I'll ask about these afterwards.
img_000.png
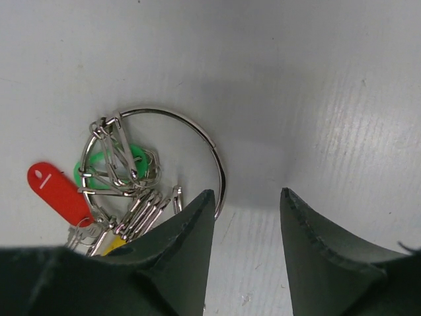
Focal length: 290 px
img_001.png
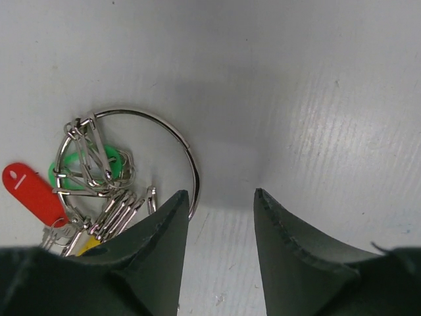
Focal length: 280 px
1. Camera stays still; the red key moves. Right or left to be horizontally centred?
right
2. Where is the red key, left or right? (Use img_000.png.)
left
